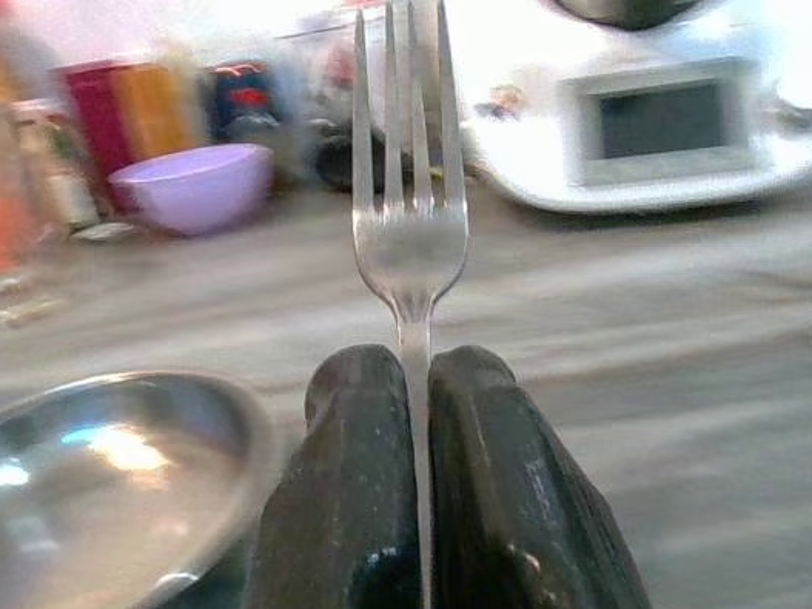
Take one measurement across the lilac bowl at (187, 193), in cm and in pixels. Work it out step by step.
Real span: about 13.1 cm
Endpoints: (138, 206), (271, 172)
Span in pixels = sqrt((271 - 138)^2 + (206 - 172)^2) = 137 px
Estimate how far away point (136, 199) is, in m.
0.549
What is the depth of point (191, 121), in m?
0.667
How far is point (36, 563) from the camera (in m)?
0.211
